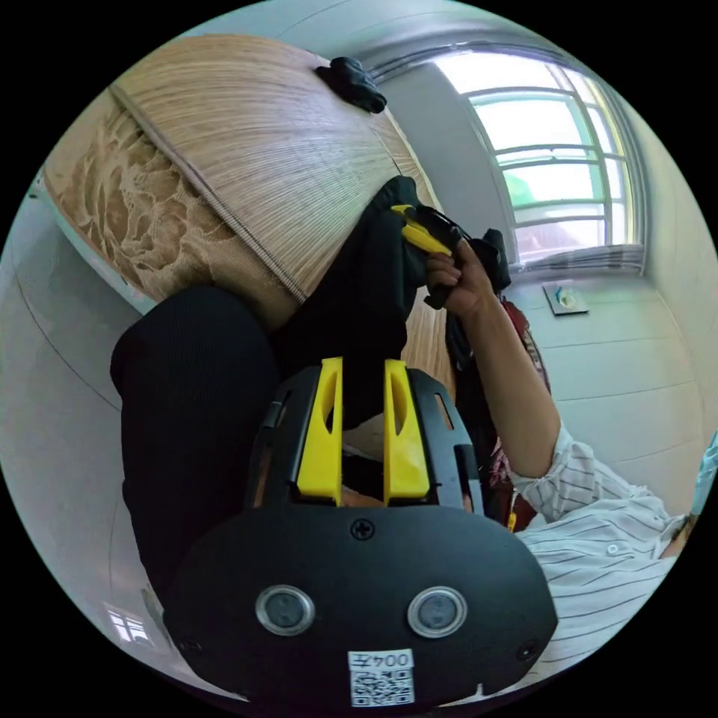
Input: How far would I have to move to get from the spot at pixel [449, 342] to the spot at pixel [216, 274] in a straight line? Measure in centimeters.
Output: 89.8 cm
Input: How far would I have to move to get from the spot at pixel [464, 344] to the spot at pixel [245, 194] in a straight line? Measure in centimeters.
Output: 105.7 cm
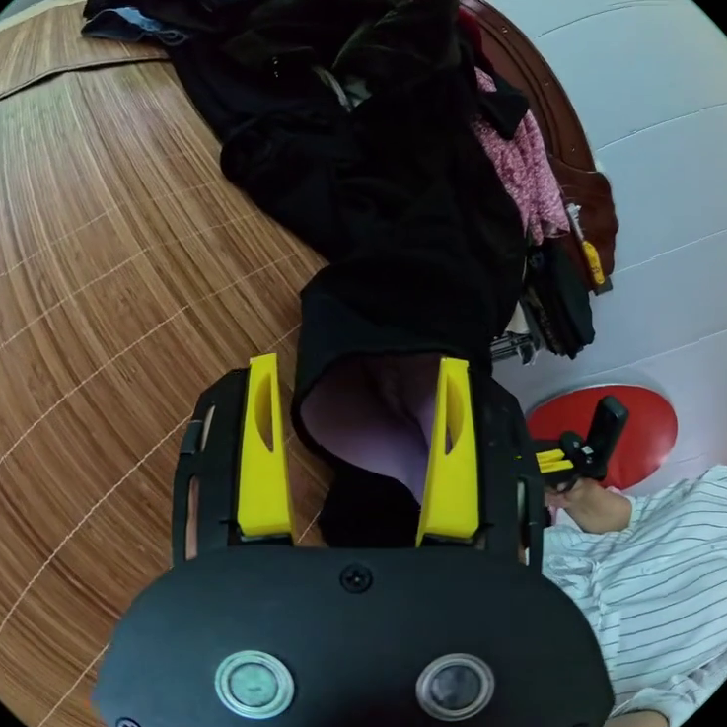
Input: How far would I have to move to get from the spot at pixel [291, 309] to the spot at pixel [168, 434] in a straight line? Measure in centimeters.
Output: 18.2 cm
Input: How far would I have to move to get from the spot at pixel [144, 271] to the spot at pixel [196, 140] in a straight line? Measure in centimeters.
Output: 22.4 cm
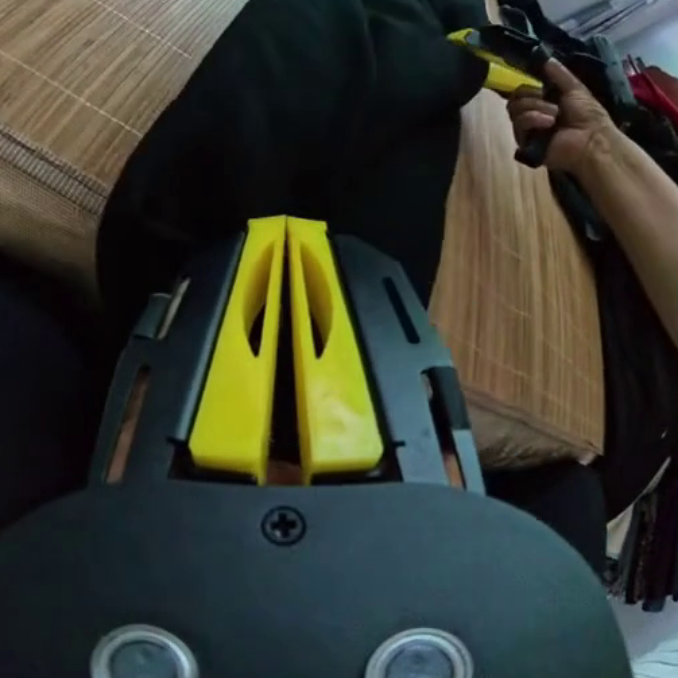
Input: How far would I have to move to get from the spot at pixel [561, 39] to the spot at pixel [582, 457] in a straight line? Measure in centimeters.
Output: 104.1 cm
Input: How far would I have to move to get from the spot at pixel [471, 282] to the spot at pixel [494, 294] in a straight line? Measure in centimeters.
Output: 5.2 cm
